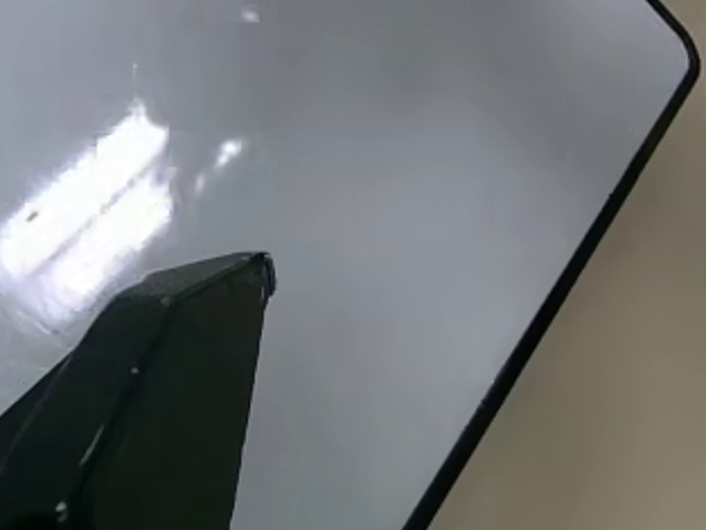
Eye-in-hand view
Point (x=122, y=100) has a depth from the camera of 195 mm.
The camera depth at point (x=456, y=312) is 210 mm.
Of point (x=499, y=122) and point (x=102, y=285), the shallower in depth is point (x=102, y=285).
Relative to the camera, point (x=219, y=352) sits at a depth of 89 mm.
Point (x=440, y=192) appears at a camera distance of 220 mm.
From the viewpoint of this photo, point (x=565, y=235) is 230 mm away.
